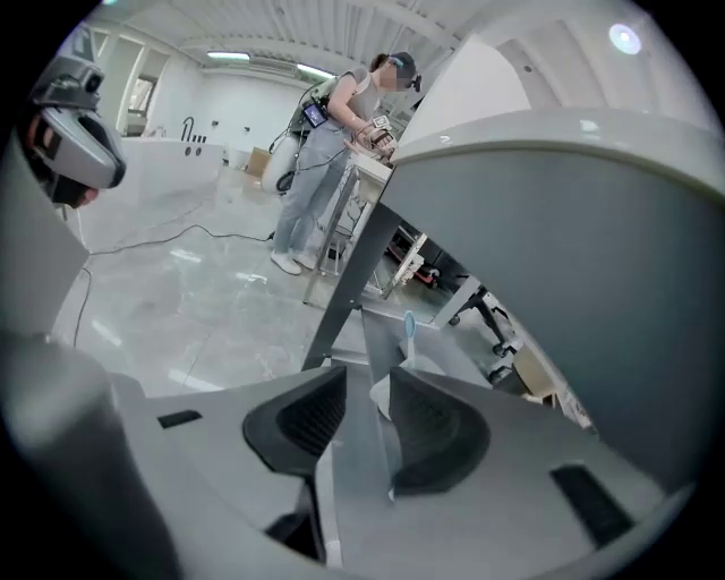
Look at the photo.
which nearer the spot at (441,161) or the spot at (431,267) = spot at (441,161)
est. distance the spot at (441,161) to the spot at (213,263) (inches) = 46.5
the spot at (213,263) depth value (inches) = 31.3
